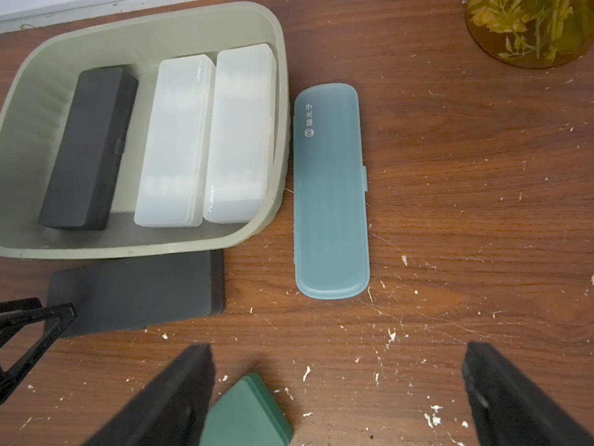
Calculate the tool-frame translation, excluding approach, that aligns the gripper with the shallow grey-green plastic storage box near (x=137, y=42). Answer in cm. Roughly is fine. left by 24 cm and up by 6 cm
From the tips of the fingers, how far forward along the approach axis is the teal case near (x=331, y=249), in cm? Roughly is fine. 19 cm
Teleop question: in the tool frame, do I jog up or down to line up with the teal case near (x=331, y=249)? down
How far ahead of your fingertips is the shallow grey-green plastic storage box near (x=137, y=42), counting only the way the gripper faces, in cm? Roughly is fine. 36 cm
